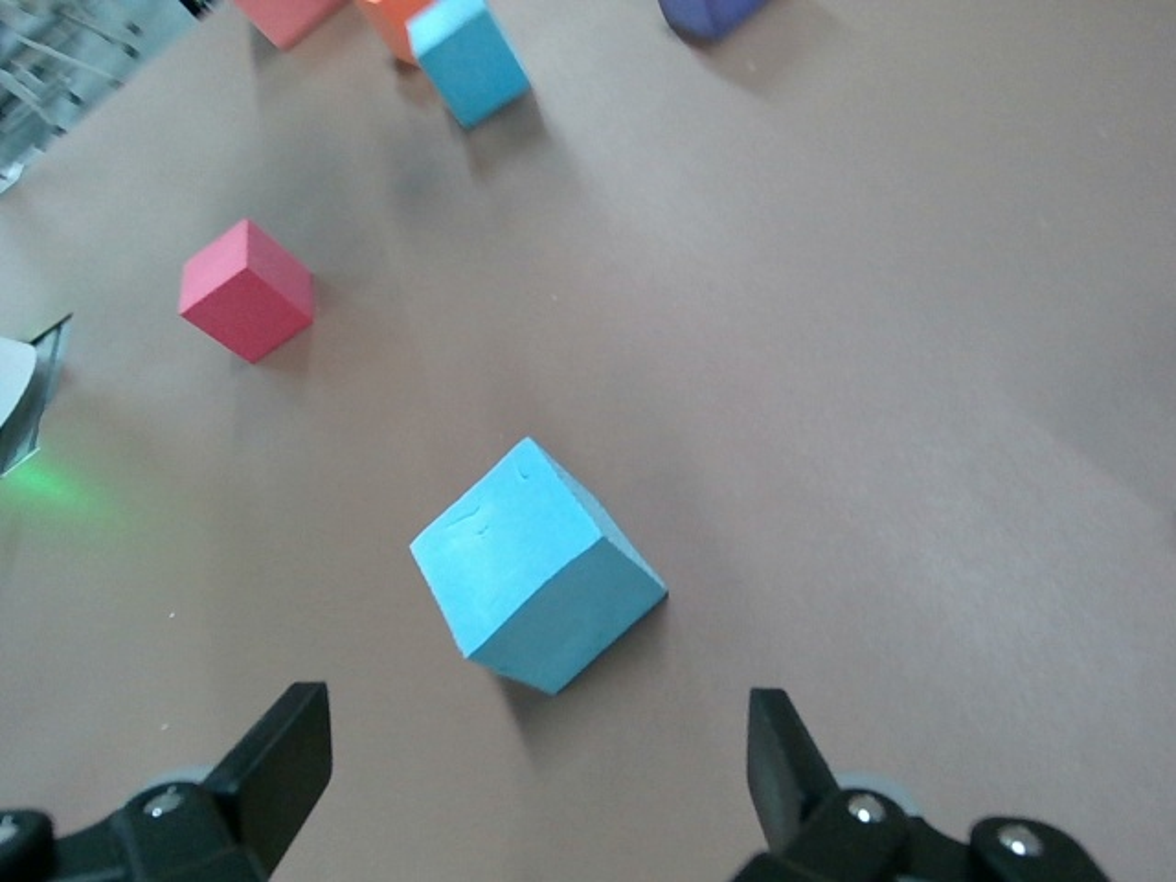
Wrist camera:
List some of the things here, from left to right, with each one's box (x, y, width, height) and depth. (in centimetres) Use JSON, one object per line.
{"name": "pink cube", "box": [178, 219, 136, 143], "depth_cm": 46.8}
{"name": "blue cube", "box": [408, 0, 121, 129], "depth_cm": 48.6}
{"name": "blue cube", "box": [412, 439, 255, 256], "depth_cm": 24.1}

